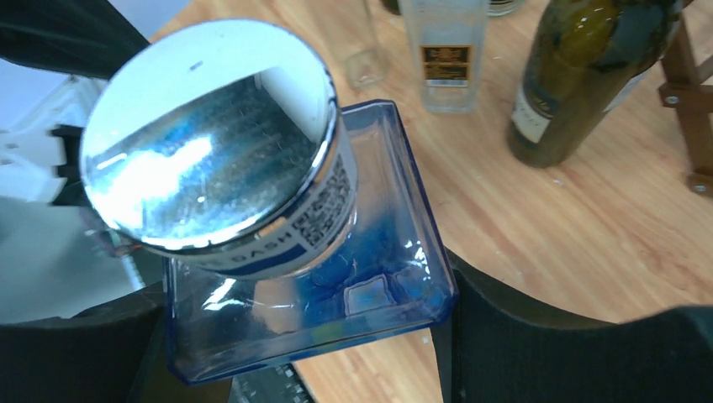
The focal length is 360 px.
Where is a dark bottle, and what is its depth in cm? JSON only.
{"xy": [602, 38], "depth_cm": 20.7}
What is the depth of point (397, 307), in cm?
8.7
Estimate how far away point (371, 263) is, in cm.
9.0
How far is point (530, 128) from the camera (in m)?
0.313
